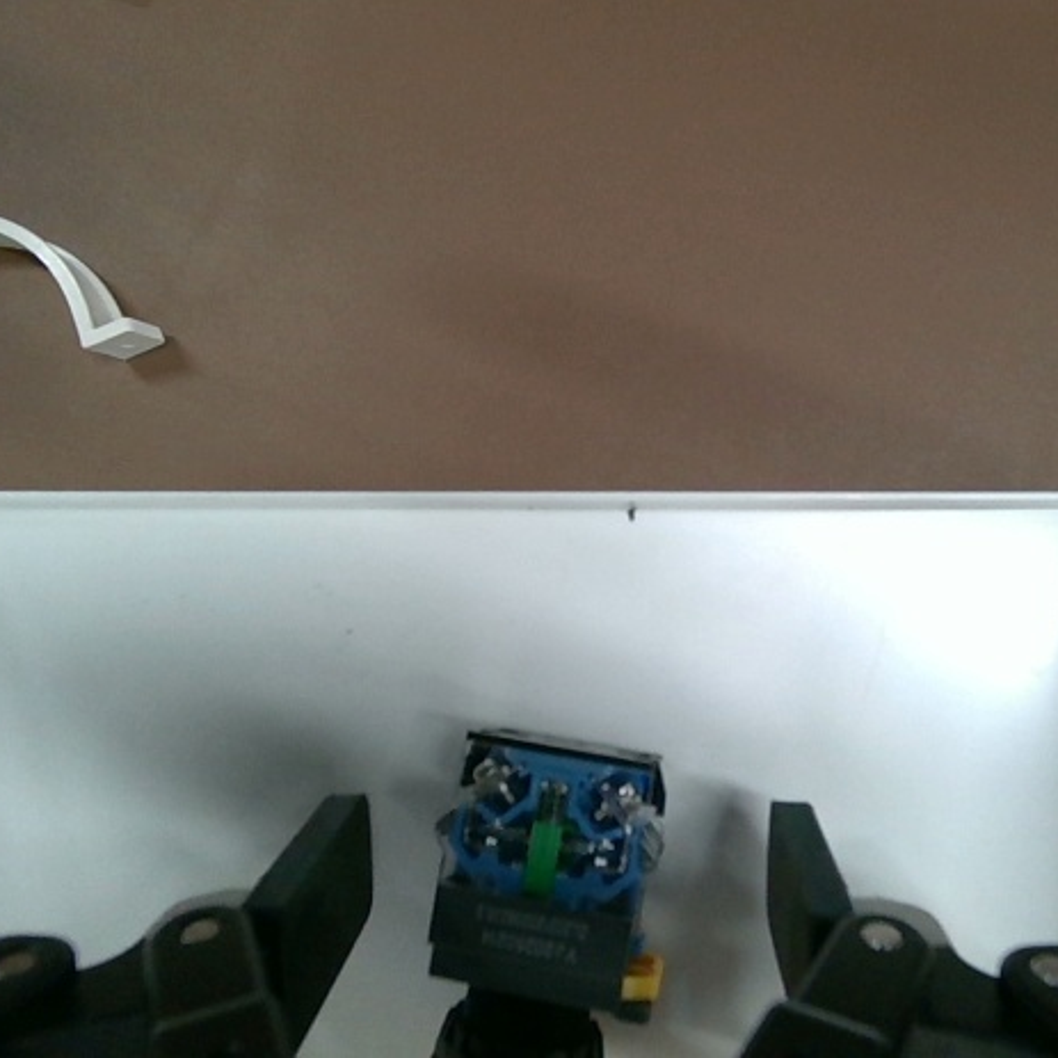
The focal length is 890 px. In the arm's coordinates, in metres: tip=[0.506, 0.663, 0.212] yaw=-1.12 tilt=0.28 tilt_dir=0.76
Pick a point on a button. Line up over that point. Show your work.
Button: pixel (565, 876)
Going straight down, the gripper lands at: (576, 834)
Offset right in the image ≈ 0.000 m
Offset up in the image ≈ -0.004 m
Image right, in the arm's axes = (cos(yaw), sin(yaw)) = (cos(-1.12), sin(-1.12)) = (0.436, -0.900)
Image up, in the arm's axes = (-sin(yaw), cos(yaw)) = (0.900, 0.436)
Move = offset right * image right + offset up * image up = 0.000 * (0.436, -0.900) + (-0.004) * (0.900, 0.436) = (-0.004, -0.002) m
Target = tip + move = (0.506, 0.663) + (-0.004, -0.002) = (0.502, 0.661) m
Distance to move = sqrt((-0.004)^2 + (-0.002)^2) = 0.004 m
Lined up already (within 0.02 m)? 0.004 < 0.02, so yes
